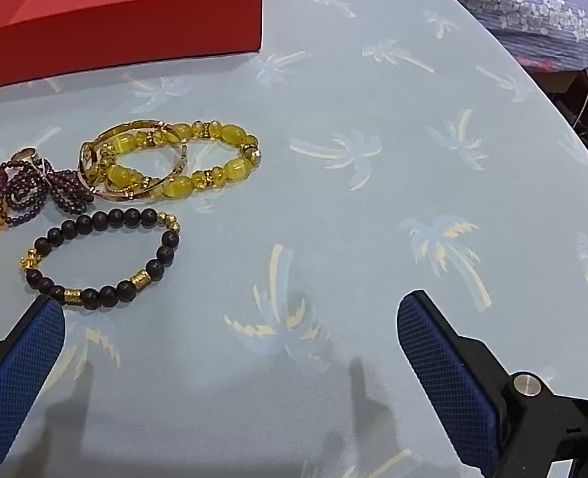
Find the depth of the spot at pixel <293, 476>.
13.4 centimeters
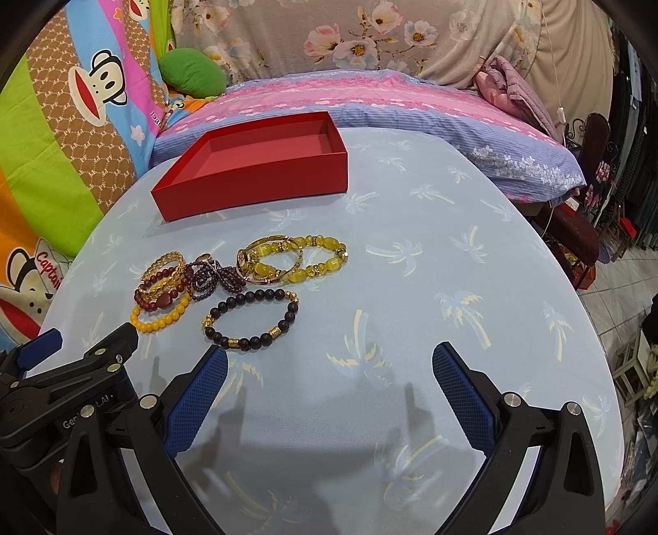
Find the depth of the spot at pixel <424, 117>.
47.1 centimeters
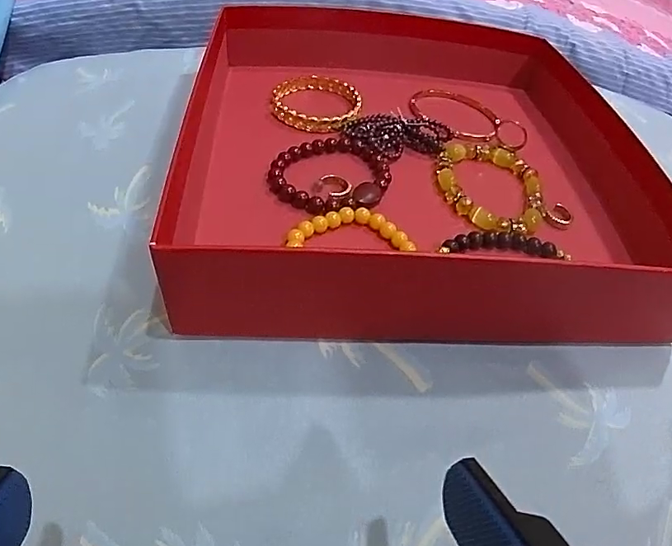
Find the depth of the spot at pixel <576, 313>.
18.8 centimeters
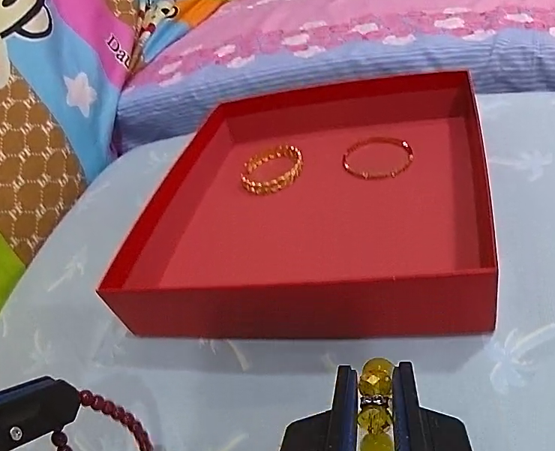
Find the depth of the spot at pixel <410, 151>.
36.8 centimeters
